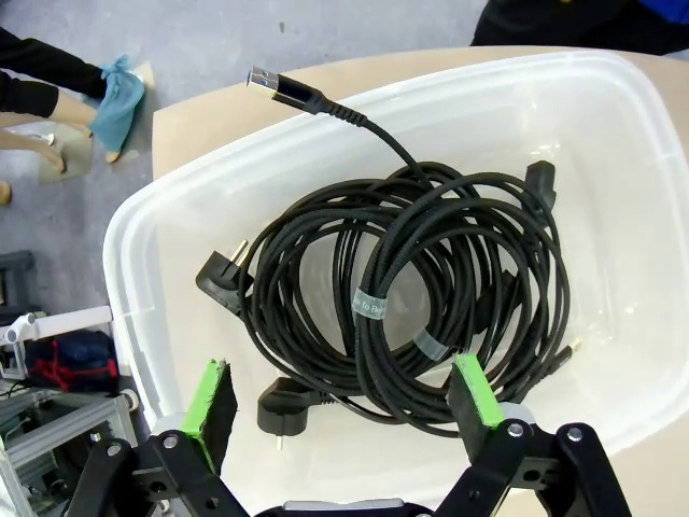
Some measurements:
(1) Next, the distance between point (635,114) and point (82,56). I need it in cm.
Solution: 208.6 centimeters
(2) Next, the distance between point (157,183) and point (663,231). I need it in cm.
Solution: 29.0 centimeters
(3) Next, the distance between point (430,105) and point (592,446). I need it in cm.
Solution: 16.7 centimeters
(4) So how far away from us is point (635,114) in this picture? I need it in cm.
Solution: 16.0 centimeters
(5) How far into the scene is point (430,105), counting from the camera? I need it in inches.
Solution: 7.2 inches
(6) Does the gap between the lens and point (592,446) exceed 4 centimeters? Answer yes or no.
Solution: yes
